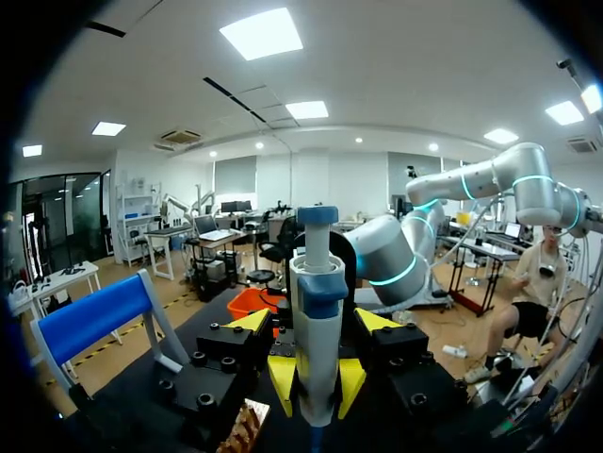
Tell me the distance from the viewpoint to pixel (151, 145). Use feet. Roughly is fine. Digits only.
10
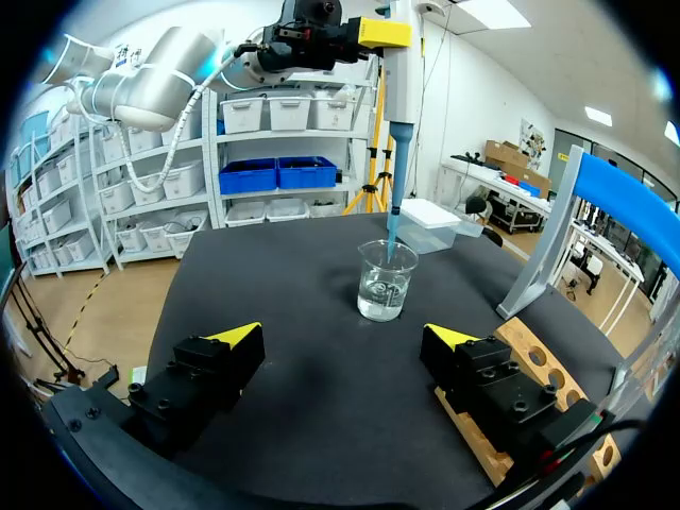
Tell me the distance from the viewpoint to pixel (329, 99). Use feet. Roughly is fine. Digits only.
4
